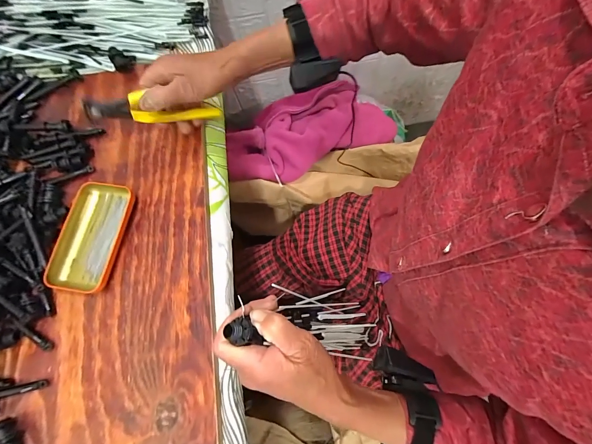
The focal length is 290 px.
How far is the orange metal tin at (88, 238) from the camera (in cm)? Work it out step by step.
Opposite edges: (107, 183), (70, 292)
True span: about 15.3 cm
Apparent span = sqrt((107 - 70)^2 + (292 - 183)^2) = 115 px
Distance = focal length * true span / apparent span = 290 * 15.3 / 115 = 38.6 cm
